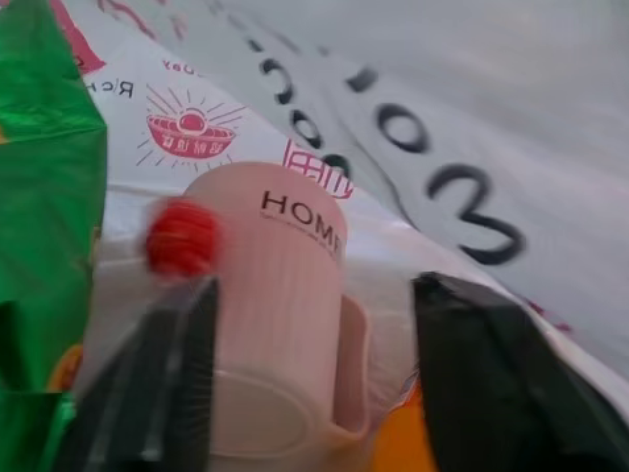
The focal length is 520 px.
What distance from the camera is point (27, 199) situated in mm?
101

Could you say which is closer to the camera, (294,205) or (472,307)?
(472,307)

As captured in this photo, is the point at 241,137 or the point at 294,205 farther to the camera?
the point at 241,137

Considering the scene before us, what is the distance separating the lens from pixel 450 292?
9.0cm

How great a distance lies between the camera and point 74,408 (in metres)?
0.063

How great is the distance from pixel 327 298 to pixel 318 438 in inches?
1.55

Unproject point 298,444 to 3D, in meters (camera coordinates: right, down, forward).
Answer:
(-0.004, 0.058, 0.142)

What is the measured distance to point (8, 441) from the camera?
6.2 cm

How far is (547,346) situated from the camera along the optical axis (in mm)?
76

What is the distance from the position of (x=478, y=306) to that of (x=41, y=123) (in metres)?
0.114

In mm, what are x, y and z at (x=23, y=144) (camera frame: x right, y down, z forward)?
(-71, -22, 120)

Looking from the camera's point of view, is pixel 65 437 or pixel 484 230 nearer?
pixel 65 437

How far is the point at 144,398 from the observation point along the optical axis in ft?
0.211

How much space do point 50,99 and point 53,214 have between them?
52 millimetres

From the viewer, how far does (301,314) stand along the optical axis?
0.142 m

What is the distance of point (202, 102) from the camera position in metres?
0.251
